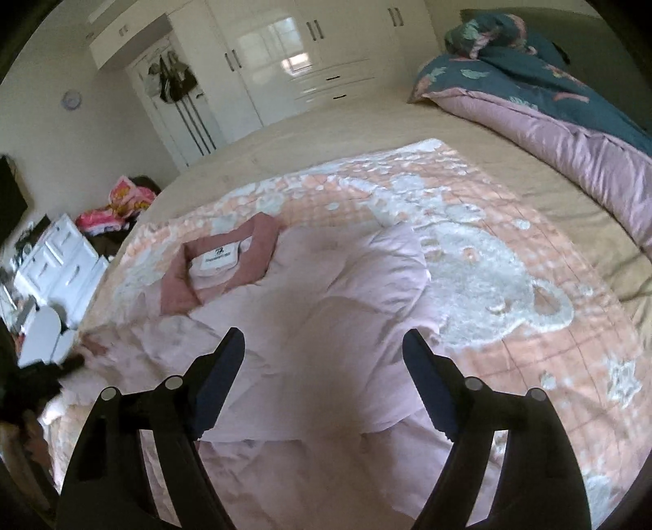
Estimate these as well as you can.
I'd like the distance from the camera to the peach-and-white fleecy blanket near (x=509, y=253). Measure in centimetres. 24.4cm
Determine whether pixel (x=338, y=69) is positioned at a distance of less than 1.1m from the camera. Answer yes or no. no
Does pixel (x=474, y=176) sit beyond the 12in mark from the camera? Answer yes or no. yes
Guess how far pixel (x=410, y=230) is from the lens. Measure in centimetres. 25.4cm
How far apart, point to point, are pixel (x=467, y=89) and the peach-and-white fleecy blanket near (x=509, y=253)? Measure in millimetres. 611mm
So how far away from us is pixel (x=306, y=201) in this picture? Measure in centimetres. 47.2cm
